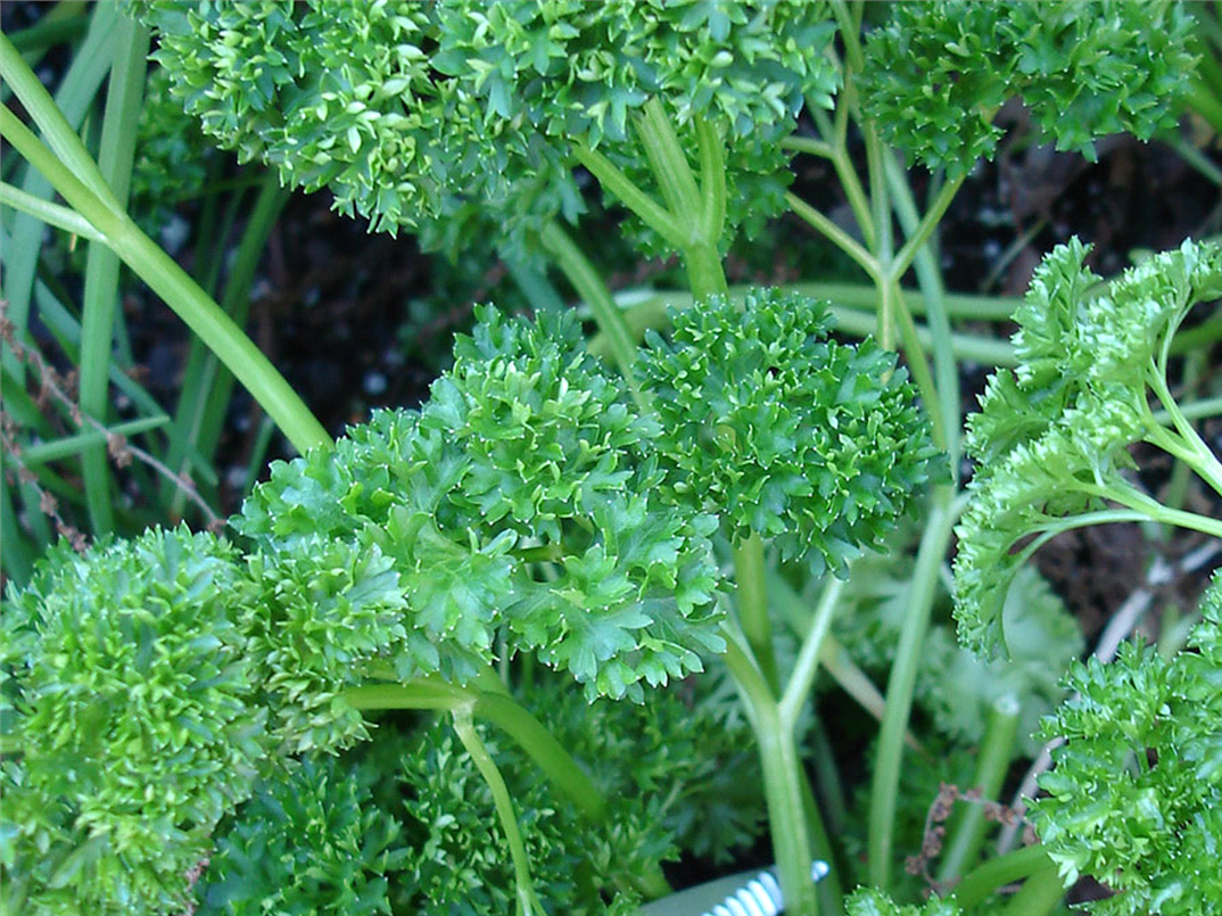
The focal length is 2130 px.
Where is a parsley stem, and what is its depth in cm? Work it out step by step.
Location: (906, 682)
Edge pixels: (869, 883), (943, 485)
Apparent size = √((943 - 869)² + (883 - 485)²) = 405 px
Real size ≈ 7.0 cm
Depth = focal length × real size / apparent size = 2130 × 7.0 / 405 = 36.8 cm
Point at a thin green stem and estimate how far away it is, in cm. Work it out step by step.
Location: (105, 260)
Edge pixels: (93, 530), (125, 18)
Apparent size = √((125 - 93)² + (530 - 18)²) = 513 px
Real size ≈ 8.1 cm
Depth = focal length × real size / apparent size = 2130 × 8.1 / 513 = 33.6 cm
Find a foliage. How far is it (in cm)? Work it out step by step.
Location: (1067, 414)
Edge pixels: (962, 635), (1187, 241)
Apparent size = √((1187 - 962)² + (635 - 241)²) = 454 px
Real size ≈ 6.2 cm
Depth = focal length × real size / apparent size = 2130 × 6.2 / 454 = 29.1 cm
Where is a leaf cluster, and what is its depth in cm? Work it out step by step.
Location: (511, 514)
Edge pixels: (273, 465), (711, 596)
Apparent size = √((711 - 273)² + (596 - 465)²) = 457 px
Real size ≈ 6.1 cm
Depth = focal length × real size / apparent size = 2130 × 6.1 / 457 = 28.4 cm
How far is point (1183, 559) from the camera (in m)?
0.419
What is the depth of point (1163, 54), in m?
0.316
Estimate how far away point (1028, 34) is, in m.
0.308
